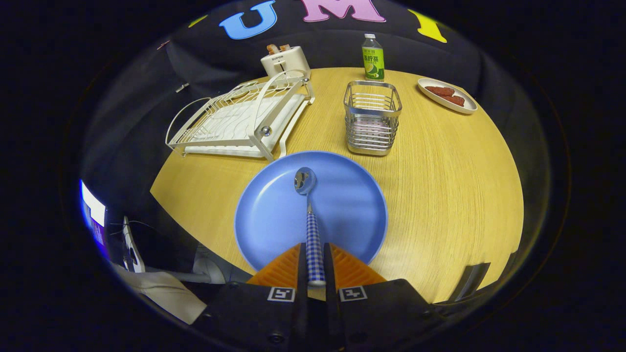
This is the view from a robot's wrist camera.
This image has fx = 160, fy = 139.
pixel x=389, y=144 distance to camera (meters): 0.21
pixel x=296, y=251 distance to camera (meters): 0.13
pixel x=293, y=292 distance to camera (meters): 0.06
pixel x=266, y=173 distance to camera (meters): 0.23
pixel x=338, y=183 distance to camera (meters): 0.22
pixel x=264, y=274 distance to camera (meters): 0.09
